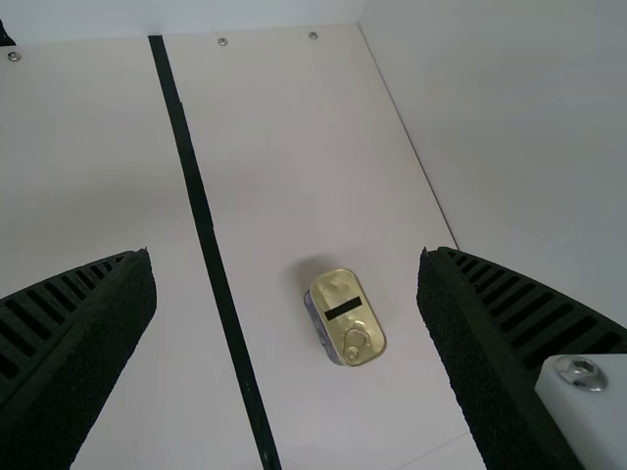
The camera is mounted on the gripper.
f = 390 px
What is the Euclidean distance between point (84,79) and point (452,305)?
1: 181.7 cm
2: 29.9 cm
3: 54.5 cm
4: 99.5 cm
3
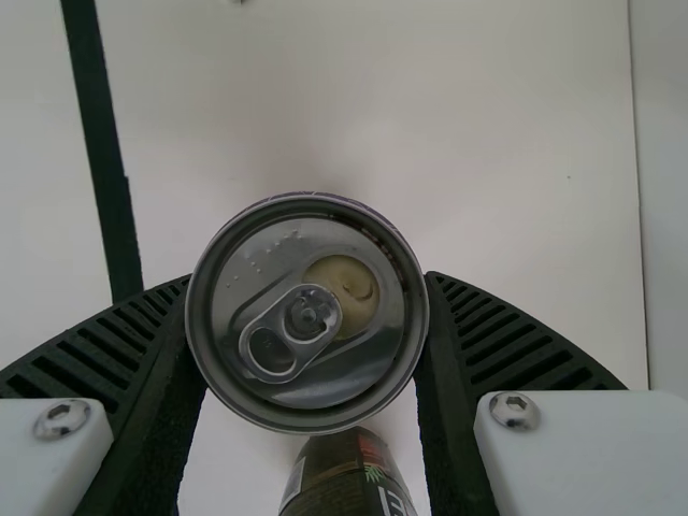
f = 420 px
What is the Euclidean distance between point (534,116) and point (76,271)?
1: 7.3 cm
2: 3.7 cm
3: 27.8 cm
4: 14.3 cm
3
